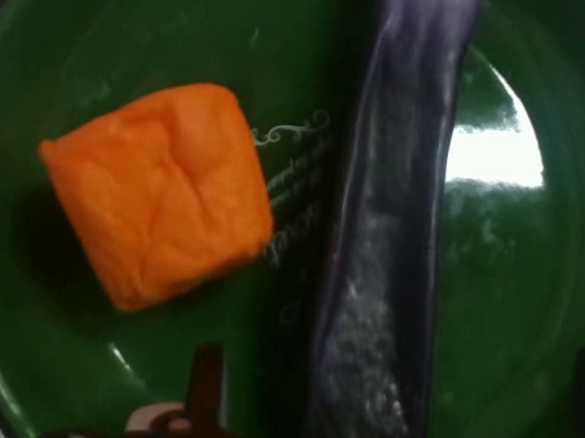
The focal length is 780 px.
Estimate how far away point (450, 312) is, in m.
0.252
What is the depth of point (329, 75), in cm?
25.4
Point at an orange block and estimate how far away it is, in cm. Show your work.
Position in the image: (159, 180)
Endpoints: (76, 233), (256, 154)
Apparent span = √((256 − 76)² + (233 − 154)²) = 197 px
Real span ≈ 4.9 cm
Distance = focal length × real span ÷ apparent span = 780 × 4.9 ÷ 197 = 19.4 cm
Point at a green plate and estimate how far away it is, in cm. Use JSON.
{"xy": [128, 7], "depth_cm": 24.5}
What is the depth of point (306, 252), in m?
0.249
